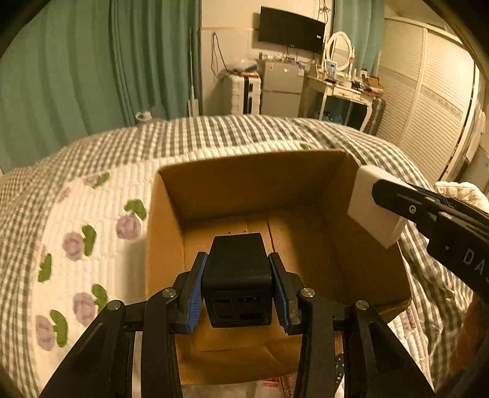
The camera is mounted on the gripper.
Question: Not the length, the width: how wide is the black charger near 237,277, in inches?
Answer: Around 1.4in across.

